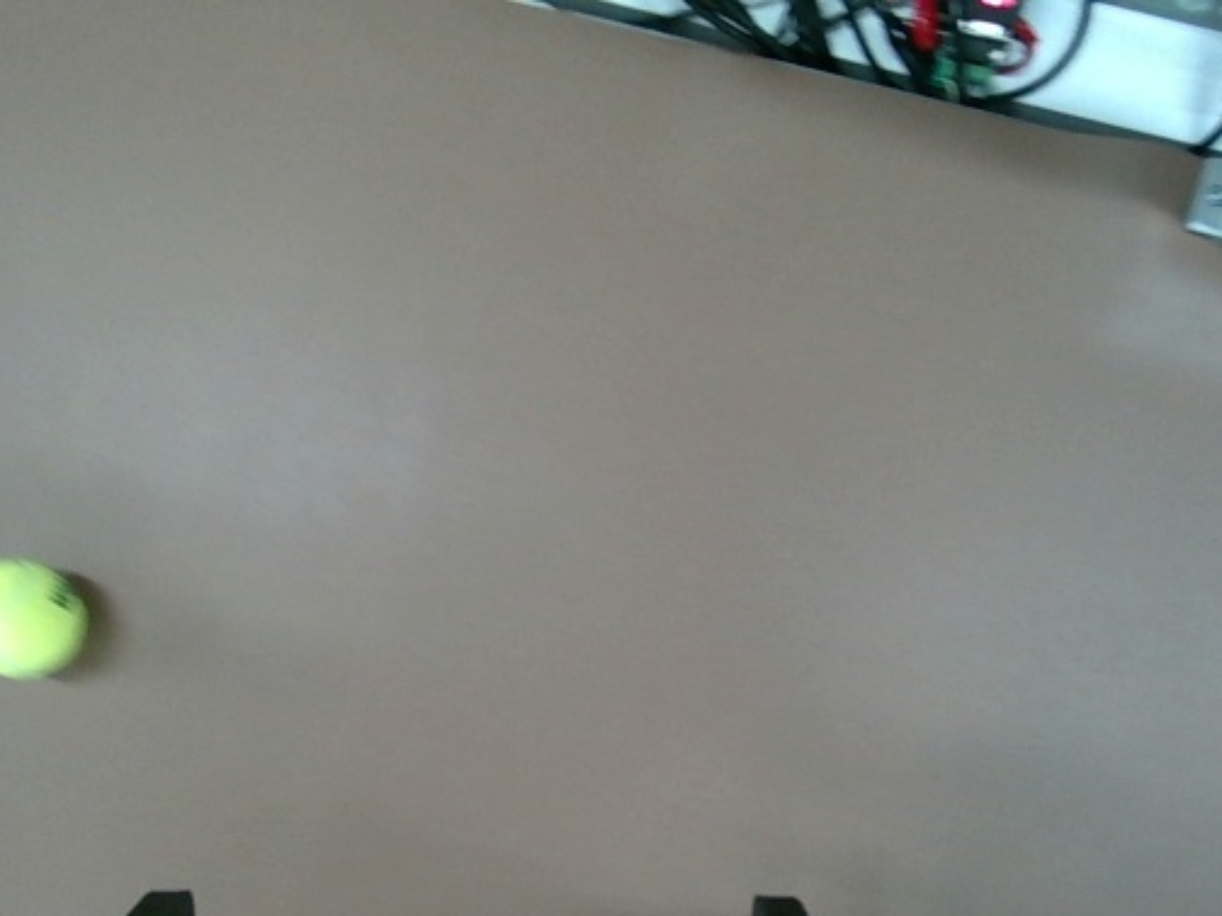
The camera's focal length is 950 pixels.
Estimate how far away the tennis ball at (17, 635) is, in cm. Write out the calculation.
Real size: about 6.8 cm
Opposite edges: (17, 560), (17, 676)
Size in pixels = 676 - 560 = 116 px
Depth = focal length * real size / size in pixels = 950 * 6.8 / 116 = 55.7 cm
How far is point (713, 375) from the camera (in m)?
0.542
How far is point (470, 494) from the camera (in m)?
0.558
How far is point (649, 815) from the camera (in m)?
0.550
